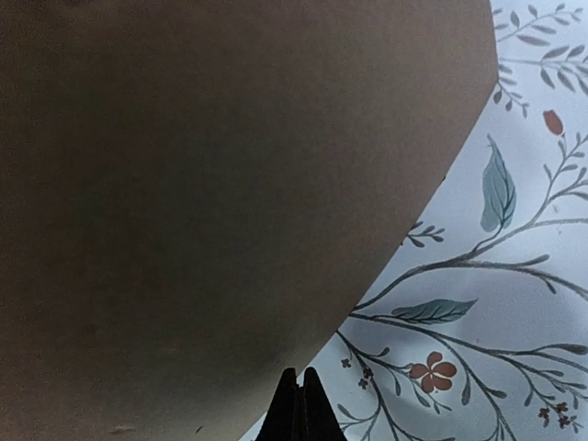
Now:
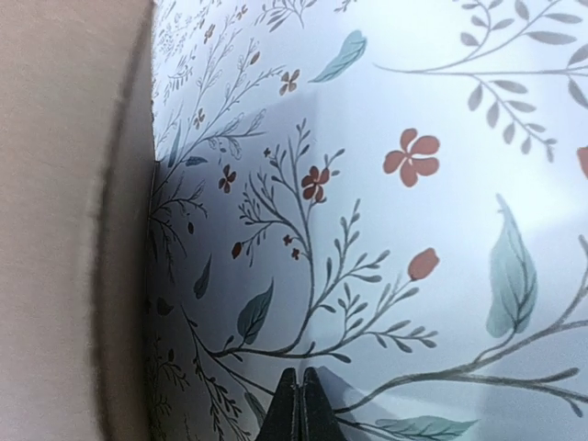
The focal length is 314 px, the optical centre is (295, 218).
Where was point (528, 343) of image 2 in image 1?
[511, 236]
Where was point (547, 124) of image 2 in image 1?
[523, 94]
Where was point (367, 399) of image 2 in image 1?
[386, 291]
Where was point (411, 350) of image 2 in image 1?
[423, 245]
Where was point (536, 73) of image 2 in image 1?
[519, 62]
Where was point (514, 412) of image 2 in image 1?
[505, 290]
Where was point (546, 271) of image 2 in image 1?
[521, 186]
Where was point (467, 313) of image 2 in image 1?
[466, 214]
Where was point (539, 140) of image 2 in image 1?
[518, 103]
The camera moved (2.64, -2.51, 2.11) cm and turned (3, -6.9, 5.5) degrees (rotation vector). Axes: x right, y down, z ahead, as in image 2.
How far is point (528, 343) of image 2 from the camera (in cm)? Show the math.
In image 1: (511, 236)
Lens distortion: too large to triangulate
Depth ~ 5.3 cm
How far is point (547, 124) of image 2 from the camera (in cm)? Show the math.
In image 1: (523, 94)
Lens distortion: too large to triangulate
Depth ~ 5.5 cm
